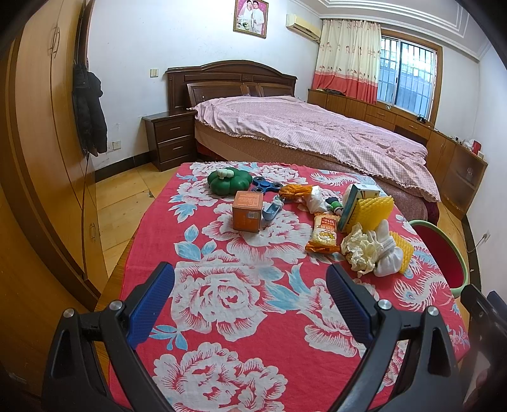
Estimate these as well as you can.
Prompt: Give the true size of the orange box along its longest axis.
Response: about 6.5 cm

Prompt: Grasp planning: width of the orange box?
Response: about 4.3 cm

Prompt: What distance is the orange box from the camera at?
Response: about 29.0 cm

